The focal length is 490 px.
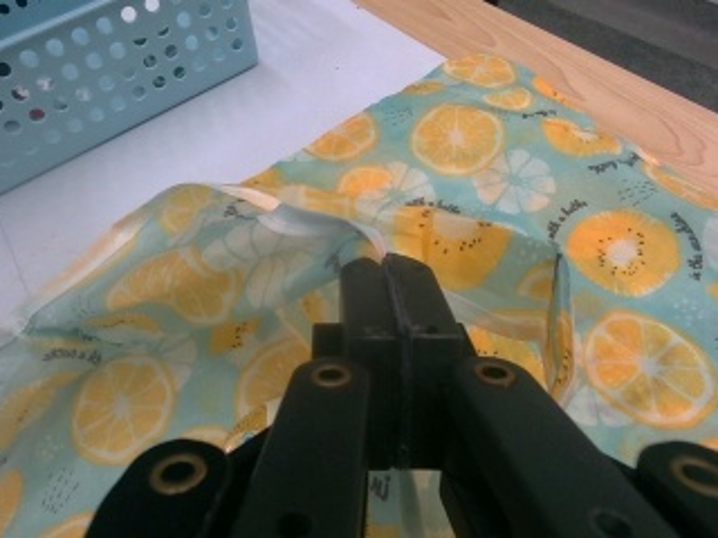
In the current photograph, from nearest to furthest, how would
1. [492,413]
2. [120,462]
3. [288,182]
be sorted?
[492,413], [120,462], [288,182]

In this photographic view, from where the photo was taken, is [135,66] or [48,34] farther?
[135,66]

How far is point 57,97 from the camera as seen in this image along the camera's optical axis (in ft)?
0.904

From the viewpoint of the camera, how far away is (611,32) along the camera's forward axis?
1.396 meters

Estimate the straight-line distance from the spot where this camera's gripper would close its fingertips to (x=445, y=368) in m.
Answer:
0.034

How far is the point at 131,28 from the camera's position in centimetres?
27.5

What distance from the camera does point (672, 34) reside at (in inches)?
53.74

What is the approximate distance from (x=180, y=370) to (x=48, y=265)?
0.113 meters

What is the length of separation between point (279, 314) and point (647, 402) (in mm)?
156

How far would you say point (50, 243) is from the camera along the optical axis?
0.894 ft

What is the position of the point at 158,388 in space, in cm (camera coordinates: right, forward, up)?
(-9.1, 21.6, -5.4)

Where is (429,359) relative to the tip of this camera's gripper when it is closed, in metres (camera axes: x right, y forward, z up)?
(0.008, -0.031, -0.009)

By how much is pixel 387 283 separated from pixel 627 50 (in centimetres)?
155.2

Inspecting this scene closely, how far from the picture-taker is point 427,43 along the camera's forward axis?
38.1cm

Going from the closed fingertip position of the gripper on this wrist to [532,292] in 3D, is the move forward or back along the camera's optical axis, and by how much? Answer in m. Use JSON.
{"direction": "forward", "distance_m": 0.101}

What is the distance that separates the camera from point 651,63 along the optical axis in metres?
1.311

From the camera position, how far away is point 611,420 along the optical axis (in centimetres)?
19.6

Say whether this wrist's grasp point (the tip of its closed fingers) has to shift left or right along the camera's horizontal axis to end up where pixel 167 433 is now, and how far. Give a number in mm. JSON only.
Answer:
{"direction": "left", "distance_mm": 86}

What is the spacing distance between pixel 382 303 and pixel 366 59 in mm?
296

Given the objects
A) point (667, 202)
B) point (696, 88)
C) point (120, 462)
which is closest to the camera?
point (120, 462)

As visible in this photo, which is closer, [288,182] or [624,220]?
[624,220]

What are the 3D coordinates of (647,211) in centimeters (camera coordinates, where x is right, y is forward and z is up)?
(14.0, 24.2, 2.8)

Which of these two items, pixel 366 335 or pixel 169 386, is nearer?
pixel 366 335

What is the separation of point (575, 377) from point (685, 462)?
156 mm

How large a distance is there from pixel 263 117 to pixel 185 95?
0.060 meters

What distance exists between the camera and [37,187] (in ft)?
0.976

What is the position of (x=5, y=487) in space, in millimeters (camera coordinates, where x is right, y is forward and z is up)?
(-146, 193, -90)
